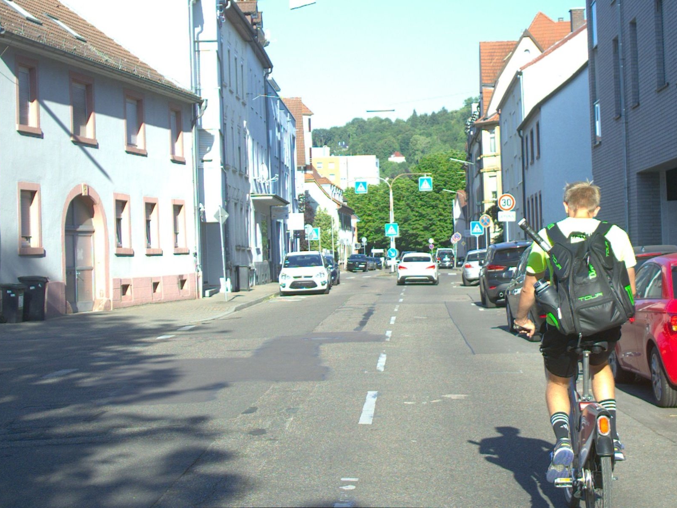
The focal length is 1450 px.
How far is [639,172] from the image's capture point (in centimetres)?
3482

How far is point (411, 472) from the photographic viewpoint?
998cm

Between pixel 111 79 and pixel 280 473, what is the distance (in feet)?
104

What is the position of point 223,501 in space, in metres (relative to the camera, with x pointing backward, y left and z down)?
(-8.90, 0.71, 1.51)

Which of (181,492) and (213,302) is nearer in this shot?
(181,492)

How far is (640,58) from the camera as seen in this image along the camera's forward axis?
3459 centimetres

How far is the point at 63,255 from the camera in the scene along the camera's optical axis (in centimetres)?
3670

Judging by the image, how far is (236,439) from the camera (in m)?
11.8

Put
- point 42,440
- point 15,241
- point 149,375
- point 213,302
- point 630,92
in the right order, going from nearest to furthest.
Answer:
point 42,440, point 149,375, point 15,241, point 630,92, point 213,302

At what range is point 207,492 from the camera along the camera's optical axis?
9.18m

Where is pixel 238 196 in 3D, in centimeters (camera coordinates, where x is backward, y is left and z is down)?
(-5257, 364, -209)

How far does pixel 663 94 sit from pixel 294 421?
20855 mm

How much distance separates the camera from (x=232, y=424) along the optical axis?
42.0ft

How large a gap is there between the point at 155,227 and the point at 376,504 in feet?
116

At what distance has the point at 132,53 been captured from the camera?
4668 cm

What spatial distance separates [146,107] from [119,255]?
17.6 ft

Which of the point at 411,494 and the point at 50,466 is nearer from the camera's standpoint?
the point at 411,494

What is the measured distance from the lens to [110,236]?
40543mm

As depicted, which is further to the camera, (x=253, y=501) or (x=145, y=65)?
(x=145, y=65)

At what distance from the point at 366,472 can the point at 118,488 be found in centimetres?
169

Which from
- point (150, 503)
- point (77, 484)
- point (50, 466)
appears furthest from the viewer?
point (50, 466)

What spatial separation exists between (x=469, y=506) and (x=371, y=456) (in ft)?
6.48

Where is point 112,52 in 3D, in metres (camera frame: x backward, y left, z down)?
(-43.10, 6.74, -5.97)
